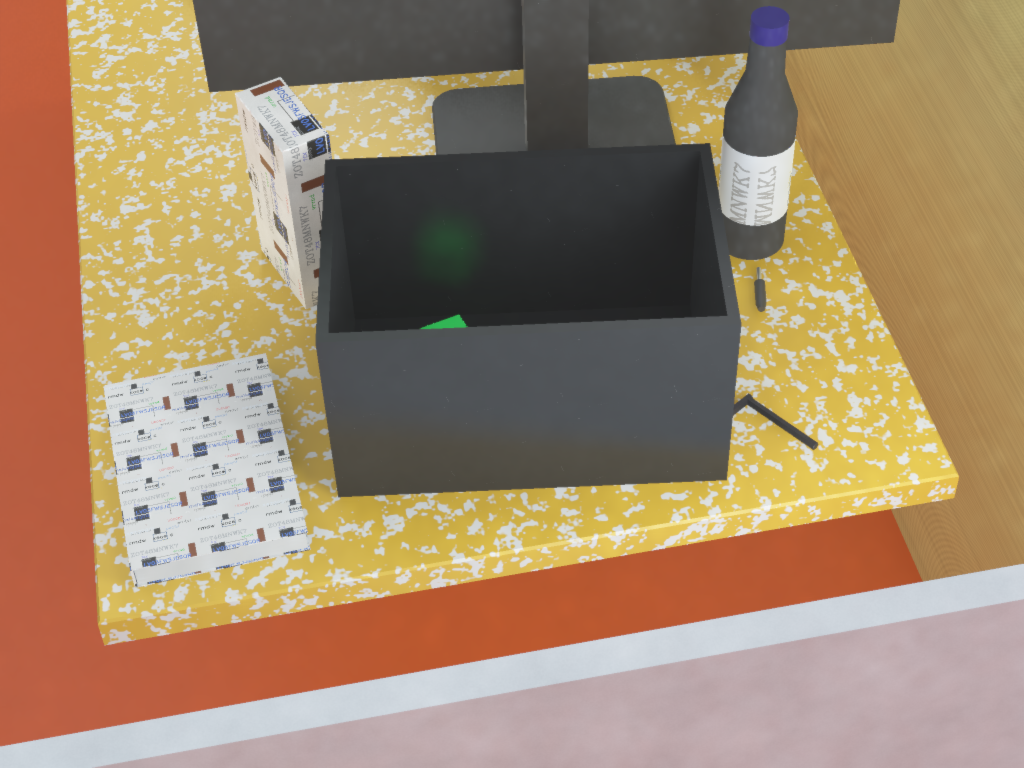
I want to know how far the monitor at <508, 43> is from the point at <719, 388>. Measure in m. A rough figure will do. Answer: 0.4
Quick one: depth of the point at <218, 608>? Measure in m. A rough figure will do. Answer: 1.3
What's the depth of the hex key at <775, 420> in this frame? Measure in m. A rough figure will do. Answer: 1.4
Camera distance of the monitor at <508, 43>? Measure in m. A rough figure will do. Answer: 1.6
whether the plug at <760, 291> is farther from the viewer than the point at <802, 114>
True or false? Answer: False
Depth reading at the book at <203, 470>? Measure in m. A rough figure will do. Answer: 1.4
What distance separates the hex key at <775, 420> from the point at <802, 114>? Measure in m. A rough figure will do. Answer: 0.9
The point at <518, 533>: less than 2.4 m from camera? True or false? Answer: True
